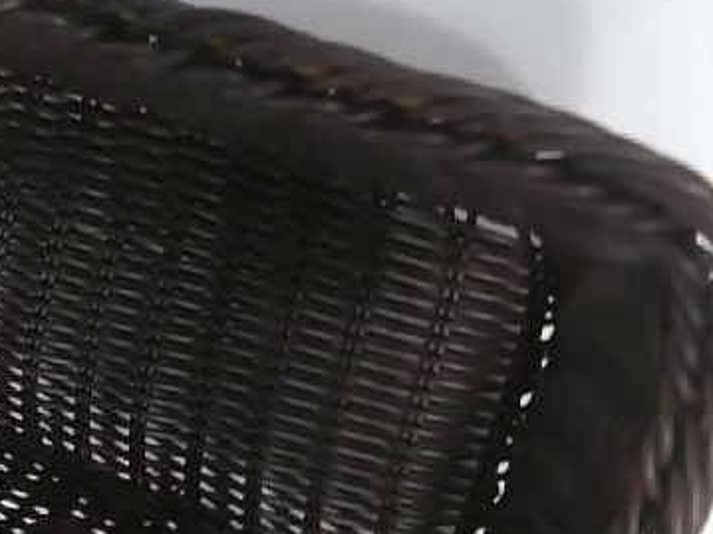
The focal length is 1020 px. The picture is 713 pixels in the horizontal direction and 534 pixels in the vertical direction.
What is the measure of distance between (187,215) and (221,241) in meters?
0.015

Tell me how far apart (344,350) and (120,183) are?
0.325 ft

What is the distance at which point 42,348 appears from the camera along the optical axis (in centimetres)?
35.6

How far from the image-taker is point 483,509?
0.319 meters

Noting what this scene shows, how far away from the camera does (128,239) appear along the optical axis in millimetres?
351

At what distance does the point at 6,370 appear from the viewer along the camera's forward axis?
35.8 centimetres

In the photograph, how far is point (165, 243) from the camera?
35.0 centimetres

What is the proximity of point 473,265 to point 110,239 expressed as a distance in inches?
4.99

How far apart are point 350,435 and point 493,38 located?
0.449ft

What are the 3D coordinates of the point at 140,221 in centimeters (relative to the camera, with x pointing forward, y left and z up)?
(35.2, 7.5, 1.6)

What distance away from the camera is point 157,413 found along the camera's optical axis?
345 mm

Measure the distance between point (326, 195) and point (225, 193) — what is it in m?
0.036

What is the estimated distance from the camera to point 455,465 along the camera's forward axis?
32.3cm

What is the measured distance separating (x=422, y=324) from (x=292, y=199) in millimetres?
60

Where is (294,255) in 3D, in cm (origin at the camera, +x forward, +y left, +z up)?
(33.9, 2.0, 0.4)

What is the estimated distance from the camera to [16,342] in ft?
1.175

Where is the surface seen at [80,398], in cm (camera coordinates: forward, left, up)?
(35.2, 9.7, -4.6)

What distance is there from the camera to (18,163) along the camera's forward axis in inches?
14.35
